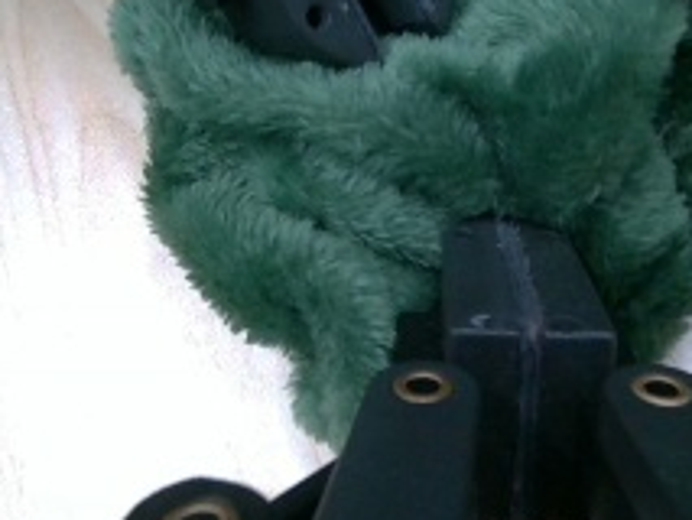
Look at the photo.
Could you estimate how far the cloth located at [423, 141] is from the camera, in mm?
85mm from the camera.

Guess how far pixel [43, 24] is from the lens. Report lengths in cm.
Close to 15.8cm.

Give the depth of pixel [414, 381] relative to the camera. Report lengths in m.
I'd estimate 0.065m.

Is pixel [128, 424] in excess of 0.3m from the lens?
nope

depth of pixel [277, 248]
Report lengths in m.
Its depth is about 0.088m.

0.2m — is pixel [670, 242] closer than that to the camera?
yep

